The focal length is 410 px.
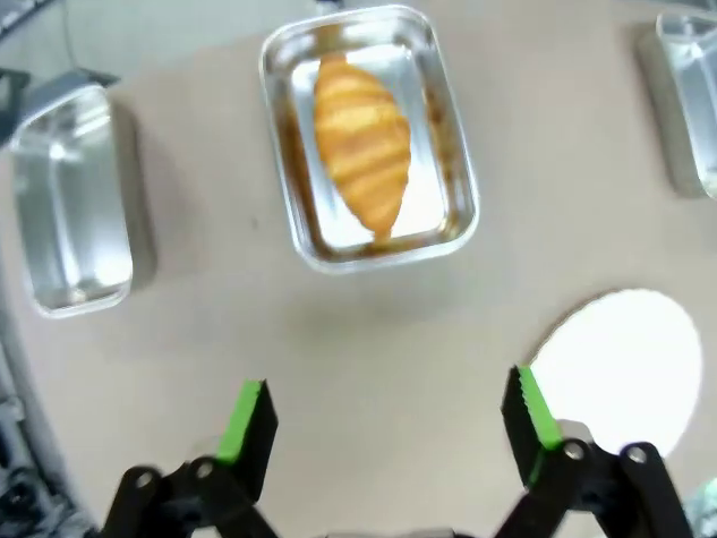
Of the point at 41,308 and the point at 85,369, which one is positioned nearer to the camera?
the point at 41,308

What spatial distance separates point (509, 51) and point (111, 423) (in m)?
0.527

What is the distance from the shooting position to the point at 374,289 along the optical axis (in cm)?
33.2

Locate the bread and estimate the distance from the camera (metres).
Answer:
[360, 144], 0.276 metres

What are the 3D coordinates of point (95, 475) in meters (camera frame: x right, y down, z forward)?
(-0.306, 0.238, 0.365)

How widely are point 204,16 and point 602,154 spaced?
140.7 centimetres

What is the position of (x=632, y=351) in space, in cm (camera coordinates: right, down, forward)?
(25.8, 7.6, 32.1)

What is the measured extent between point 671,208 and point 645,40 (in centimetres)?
16.5

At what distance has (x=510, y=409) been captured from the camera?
0.400 feet

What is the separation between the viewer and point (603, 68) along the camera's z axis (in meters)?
0.305

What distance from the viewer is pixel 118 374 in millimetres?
349

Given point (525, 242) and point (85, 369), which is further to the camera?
point (85, 369)

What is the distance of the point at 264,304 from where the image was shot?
1.103 ft

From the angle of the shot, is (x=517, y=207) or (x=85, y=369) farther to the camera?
(x=85, y=369)

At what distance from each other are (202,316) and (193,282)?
0.031 metres

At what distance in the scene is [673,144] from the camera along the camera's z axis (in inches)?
11.32

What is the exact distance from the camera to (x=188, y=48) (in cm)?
120.9

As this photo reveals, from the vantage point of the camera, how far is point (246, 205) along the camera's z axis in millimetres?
328
